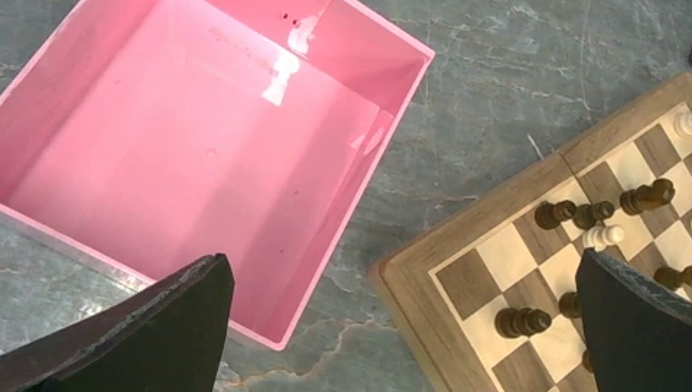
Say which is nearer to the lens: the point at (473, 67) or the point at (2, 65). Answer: Checking the point at (473, 67) against the point at (2, 65), the one with less depth is the point at (2, 65).
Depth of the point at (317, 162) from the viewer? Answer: The scene depth at the point at (317, 162) is 36.5 centimetres.
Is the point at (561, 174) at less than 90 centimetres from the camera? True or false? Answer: True
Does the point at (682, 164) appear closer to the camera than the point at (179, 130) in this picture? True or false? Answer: False
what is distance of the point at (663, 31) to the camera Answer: The camera sees the point at (663, 31) at a depth of 47.2 centimetres.
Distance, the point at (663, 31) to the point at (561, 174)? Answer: The actual distance between the point at (663, 31) and the point at (561, 174) is close to 19.0 centimetres.
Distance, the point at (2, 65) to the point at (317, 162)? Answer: Taking depth into account, the point at (2, 65) and the point at (317, 162) are 16.8 centimetres apart.
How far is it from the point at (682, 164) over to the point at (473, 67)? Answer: The straight-line distance between the point at (682, 164) and the point at (473, 67) is 16.2 centimetres.
